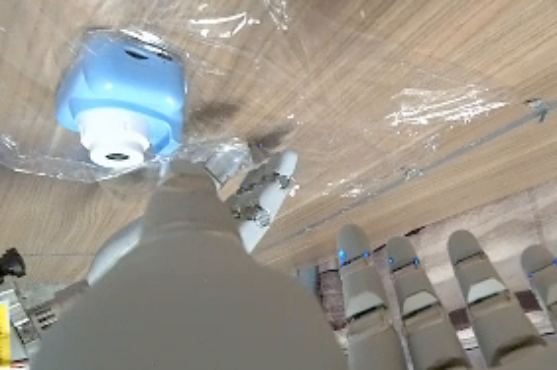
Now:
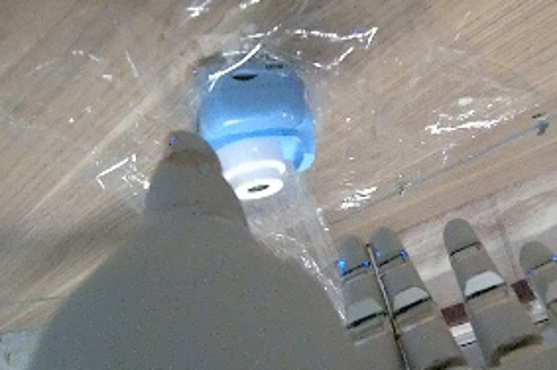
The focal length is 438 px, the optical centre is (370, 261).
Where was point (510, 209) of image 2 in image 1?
[549, 206]
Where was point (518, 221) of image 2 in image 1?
[556, 219]
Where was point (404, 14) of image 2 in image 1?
out of view
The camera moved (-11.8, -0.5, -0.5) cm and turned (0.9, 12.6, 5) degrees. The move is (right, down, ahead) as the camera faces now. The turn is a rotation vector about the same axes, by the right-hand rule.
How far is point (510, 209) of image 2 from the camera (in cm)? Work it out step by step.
Match in image 1: (549, 206)
Lens distortion: small
Corrected for the turn = (549, 206) rotated by (-0.9, -12.6, -5) degrees = (439, 206)
Parallax in x = 439 - 510 = -71 px
Pixels from centre = 439 - 370 = 69 px
Depth = (focal length × move right - pixels from centre × move ahead) / parallax = (438 × (-11.8) - 69 × (-0.5)) / (-71) = (-5168.4 - (-34.5)) / (-71) = -5133.9 / (-71) = 72.3 cm
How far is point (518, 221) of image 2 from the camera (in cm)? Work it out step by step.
Match in image 1: (556, 219)
Lens distortion: small
Corrected for the turn = (556, 219) rotated by (-0.9, -12.6, -5) degrees = (447, 217)
Parallax in x = 447 - 518 = -71 px
Pixels from centre = 447 - 370 = 77 px
Depth = (focal length × move right - pixels from centre × move ahead) / parallax = (438 × (-11.8) - 77 × (-0.5)) / (-71) = (-5168.4 - (-38.5)) / (-71) = -5129.9 / (-71) = 72.3 cm
